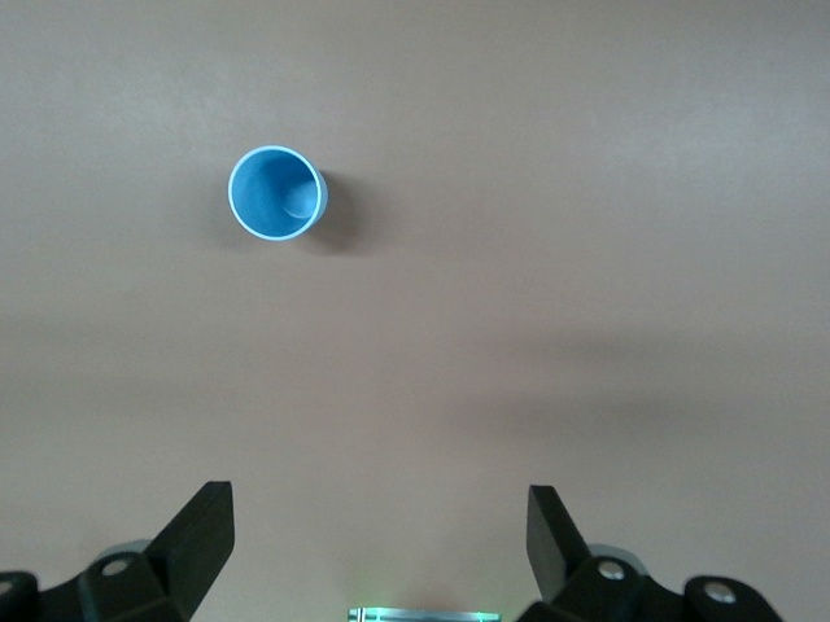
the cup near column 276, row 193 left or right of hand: left
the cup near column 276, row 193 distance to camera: 51 cm
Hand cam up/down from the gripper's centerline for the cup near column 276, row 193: up
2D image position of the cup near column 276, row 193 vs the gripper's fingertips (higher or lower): higher
